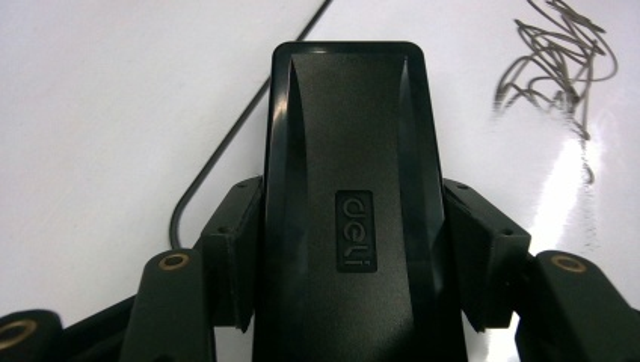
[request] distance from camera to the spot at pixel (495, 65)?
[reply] About 0.134 metres.
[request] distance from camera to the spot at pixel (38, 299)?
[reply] About 0.123 metres.
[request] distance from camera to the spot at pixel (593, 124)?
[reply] About 0.121 metres.
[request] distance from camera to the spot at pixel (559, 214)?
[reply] About 0.111 metres.
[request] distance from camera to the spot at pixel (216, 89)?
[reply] About 0.148 metres.
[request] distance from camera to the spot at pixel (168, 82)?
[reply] About 0.153 metres.
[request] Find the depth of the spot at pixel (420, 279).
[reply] About 0.073 metres.
